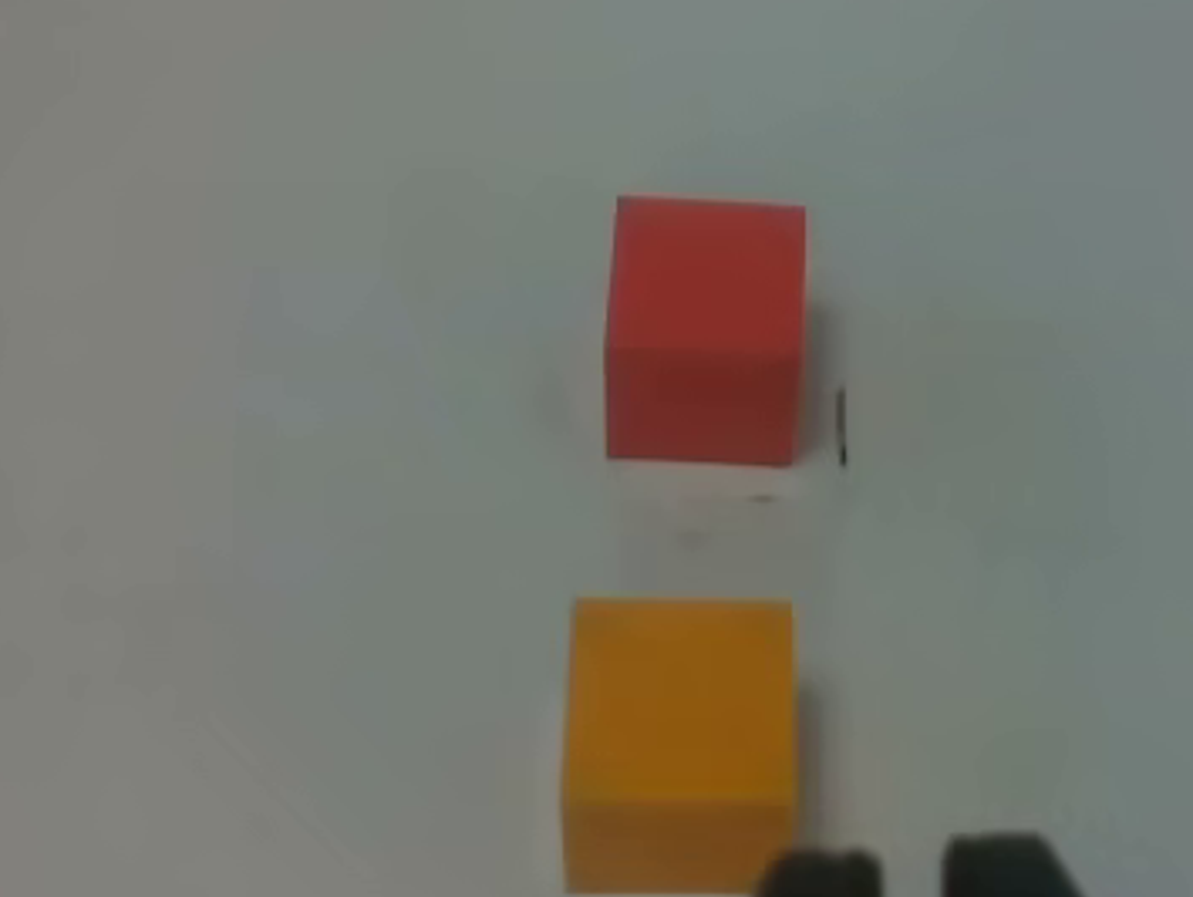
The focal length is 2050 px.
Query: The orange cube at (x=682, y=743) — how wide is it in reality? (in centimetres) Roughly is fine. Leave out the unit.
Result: 4
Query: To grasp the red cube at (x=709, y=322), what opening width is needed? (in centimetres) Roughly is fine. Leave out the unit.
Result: 4
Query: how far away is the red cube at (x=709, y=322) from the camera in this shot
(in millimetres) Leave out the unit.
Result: 411
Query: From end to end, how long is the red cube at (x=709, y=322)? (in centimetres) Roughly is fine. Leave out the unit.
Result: 5
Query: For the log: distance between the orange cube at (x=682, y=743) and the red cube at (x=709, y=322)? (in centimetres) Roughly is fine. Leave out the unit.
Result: 10
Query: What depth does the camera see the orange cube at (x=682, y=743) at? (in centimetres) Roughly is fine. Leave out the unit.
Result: 35
